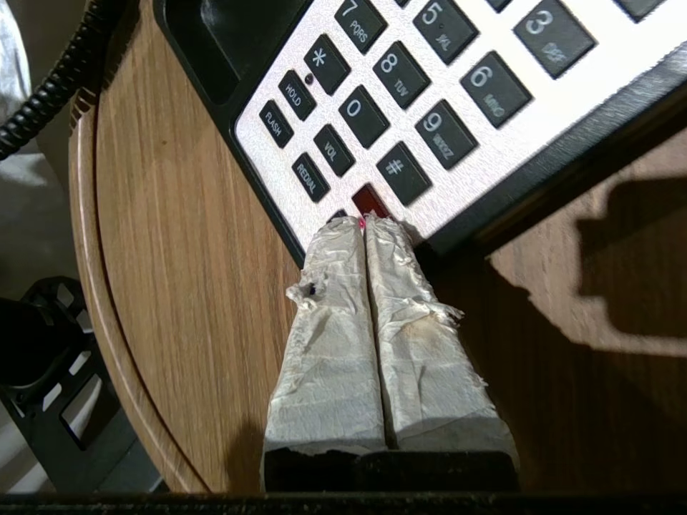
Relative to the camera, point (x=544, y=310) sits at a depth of 15.0 centimeters.
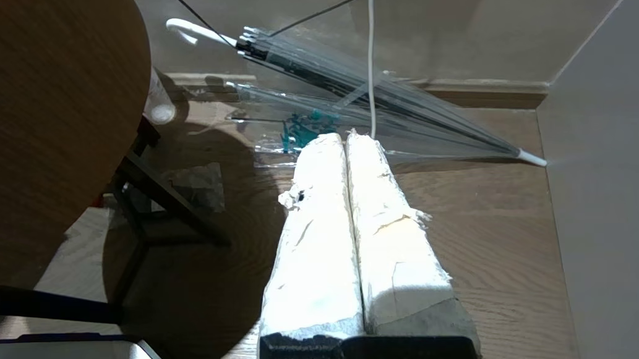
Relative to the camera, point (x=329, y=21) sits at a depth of 64.7 centimeters.
